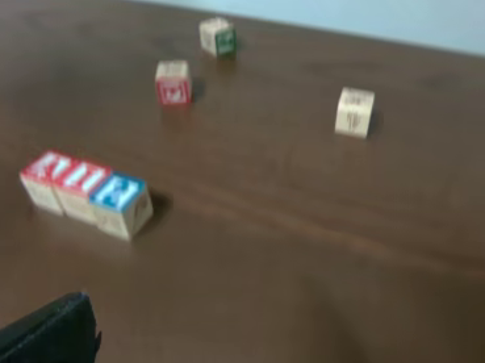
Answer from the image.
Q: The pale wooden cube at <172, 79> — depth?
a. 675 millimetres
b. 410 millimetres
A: b. 410 millimetres
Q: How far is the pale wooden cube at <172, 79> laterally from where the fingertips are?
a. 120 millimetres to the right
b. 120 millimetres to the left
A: b. 120 millimetres to the left
